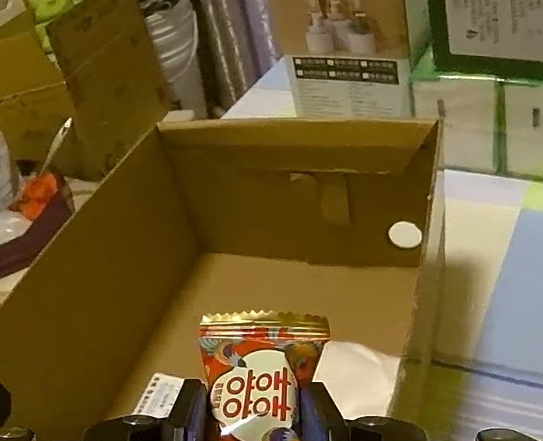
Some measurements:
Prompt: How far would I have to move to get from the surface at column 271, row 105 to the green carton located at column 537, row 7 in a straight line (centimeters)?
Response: 36.3 centimeters

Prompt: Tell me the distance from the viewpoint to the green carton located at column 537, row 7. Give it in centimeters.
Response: 40.3 centimeters

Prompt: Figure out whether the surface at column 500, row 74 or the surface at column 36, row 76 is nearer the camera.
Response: the surface at column 500, row 74

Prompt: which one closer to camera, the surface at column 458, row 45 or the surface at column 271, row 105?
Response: the surface at column 458, row 45

